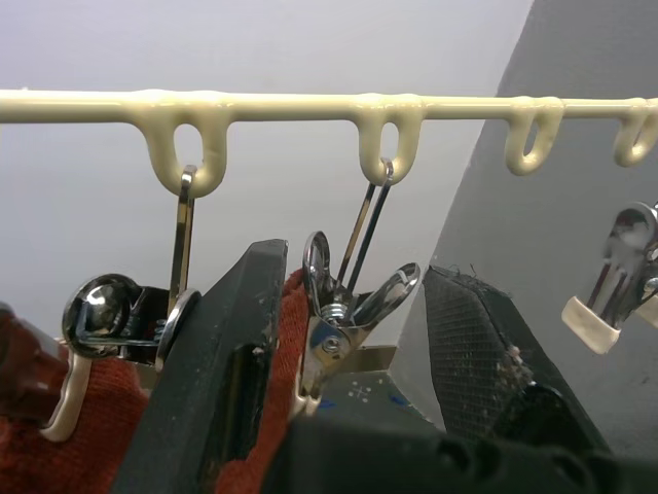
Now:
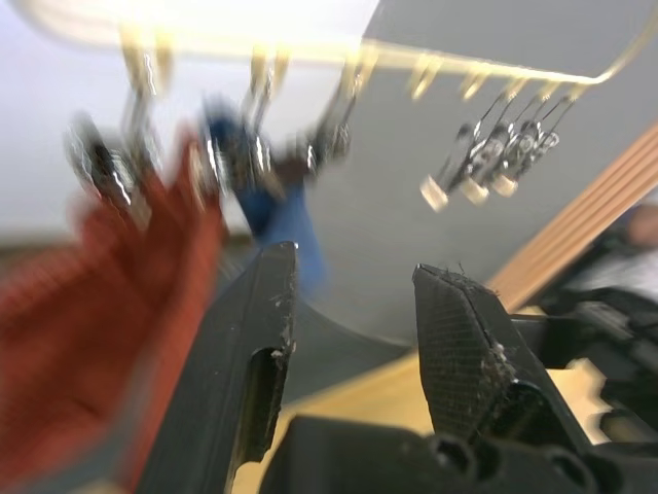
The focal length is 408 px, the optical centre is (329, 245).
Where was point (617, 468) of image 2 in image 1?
on the gripper
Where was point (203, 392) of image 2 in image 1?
on the gripper
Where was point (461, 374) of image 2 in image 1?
on the gripper
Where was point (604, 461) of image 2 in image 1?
on the gripper
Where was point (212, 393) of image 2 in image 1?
on the gripper
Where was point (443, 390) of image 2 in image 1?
on the gripper
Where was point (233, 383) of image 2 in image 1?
on the gripper
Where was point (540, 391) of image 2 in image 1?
on the gripper
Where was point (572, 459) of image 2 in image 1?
on the gripper
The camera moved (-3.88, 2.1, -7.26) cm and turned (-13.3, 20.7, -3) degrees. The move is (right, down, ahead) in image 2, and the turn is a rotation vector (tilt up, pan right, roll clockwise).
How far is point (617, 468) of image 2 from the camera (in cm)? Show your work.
Match in image 1: it moves with the camera, so can't triangulate
Depth by eye ≈ 5.0 cm
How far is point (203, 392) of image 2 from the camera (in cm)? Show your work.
Match in image 1: it moves with the camera, so can't triangulate
Depth by eye ≈ 5.8 cm
